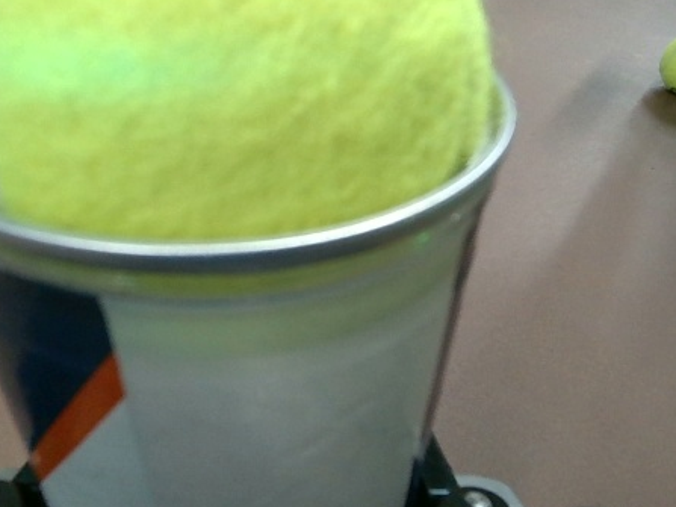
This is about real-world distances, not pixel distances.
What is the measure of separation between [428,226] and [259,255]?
0.02 metres

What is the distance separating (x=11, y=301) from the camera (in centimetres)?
6.9

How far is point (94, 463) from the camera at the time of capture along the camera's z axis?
84 mm

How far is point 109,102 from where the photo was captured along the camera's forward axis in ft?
0.20

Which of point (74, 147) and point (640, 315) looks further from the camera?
point (640, 315)

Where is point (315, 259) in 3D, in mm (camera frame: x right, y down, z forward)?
(-3, 1, 70)

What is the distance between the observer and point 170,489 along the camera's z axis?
0.09 m

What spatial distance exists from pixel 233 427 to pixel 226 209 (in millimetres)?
32

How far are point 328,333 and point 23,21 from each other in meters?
0.05

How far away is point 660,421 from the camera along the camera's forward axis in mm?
309

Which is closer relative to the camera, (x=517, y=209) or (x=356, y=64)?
(x=356, y=64)

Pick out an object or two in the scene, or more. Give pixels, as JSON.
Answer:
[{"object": "upright clear plastic can", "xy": [251, 421]}]

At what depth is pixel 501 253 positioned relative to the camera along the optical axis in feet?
1.27

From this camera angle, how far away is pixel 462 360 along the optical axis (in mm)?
317

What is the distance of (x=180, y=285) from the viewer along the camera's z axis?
0.07m

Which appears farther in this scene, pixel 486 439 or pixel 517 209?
pixel 517 209

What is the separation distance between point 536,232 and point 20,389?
37.7cm

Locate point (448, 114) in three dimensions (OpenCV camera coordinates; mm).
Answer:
(14, -18, 78)
